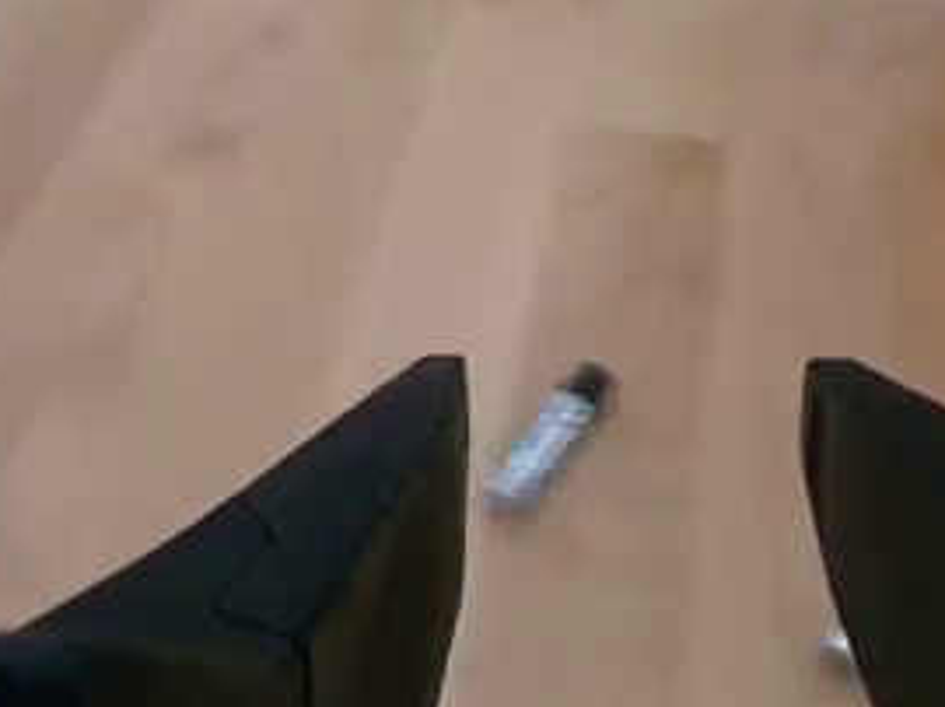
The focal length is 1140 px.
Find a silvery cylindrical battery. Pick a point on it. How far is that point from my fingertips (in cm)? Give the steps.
Where the fingertips would meet: pixel (653, 413), depth ≈ 11.0 cm
Silvery cylindrical battery: pixel (533, 463), depth ≈ 26.2 cm
Forward = object depth - fingertip depth = 26.2 - 11.0 = 15.2 cm
Right of the fingertips ≈ -1.3 cm
Down from the fingertips ≈ 3.8 cm
Total distance = √(forward² + right² + down²) = √(15.2² + (-1.3)² + 3.8²) = 15.7 cm
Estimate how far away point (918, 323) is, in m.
0.305
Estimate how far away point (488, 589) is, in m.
0.247
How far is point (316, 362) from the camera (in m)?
0.284
